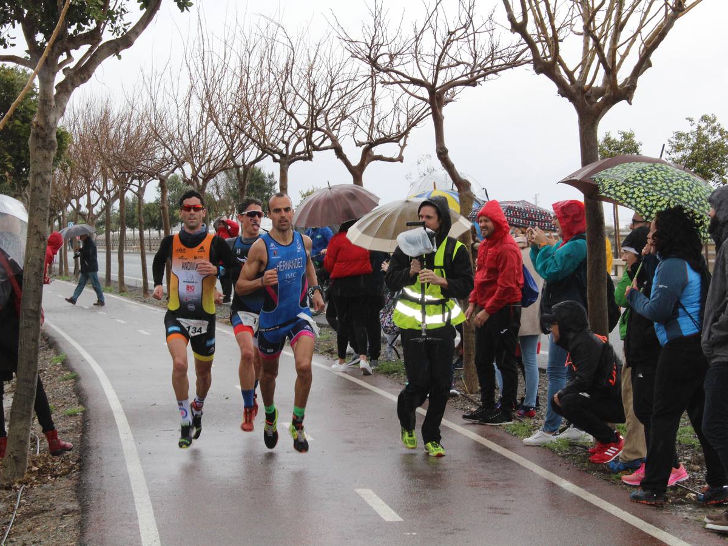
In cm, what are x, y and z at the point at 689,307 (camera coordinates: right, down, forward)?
(209, 22, 591)

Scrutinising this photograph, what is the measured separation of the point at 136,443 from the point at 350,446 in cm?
187

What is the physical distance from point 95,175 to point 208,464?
3673 centimetres

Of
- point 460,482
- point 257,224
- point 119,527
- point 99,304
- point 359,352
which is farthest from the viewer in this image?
point 99,304

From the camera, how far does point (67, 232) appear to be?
77.8 ft

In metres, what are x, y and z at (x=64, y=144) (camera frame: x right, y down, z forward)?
(-8.87, -3.81, 26.97)

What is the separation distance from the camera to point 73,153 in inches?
1595

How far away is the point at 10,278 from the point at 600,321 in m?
4.98

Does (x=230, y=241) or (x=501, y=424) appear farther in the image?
(x=230, y=241)

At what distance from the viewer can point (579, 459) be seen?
7353mm

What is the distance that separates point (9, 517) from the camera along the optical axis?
6.15m

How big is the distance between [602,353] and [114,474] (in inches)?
151

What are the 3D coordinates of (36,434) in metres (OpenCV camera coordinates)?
(-3.09, 1.52, 8.59)

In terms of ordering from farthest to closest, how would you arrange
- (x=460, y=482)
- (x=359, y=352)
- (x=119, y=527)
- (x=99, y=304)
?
1. (x=99, y=304)
2. (x=359, y=352)
3. (x=460, y=482)
4. (x=119, y=527)

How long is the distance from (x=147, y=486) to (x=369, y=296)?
5.83 m

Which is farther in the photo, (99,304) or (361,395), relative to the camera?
(99,304)

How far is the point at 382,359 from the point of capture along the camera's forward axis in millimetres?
13121

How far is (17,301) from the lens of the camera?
24.5 ft

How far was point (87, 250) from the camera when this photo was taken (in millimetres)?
24398

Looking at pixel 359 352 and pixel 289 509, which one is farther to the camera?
pixel 359 352

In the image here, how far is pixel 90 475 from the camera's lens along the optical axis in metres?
6.95

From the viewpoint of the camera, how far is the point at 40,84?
7053 millimetres

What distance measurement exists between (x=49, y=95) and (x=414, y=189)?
933cm
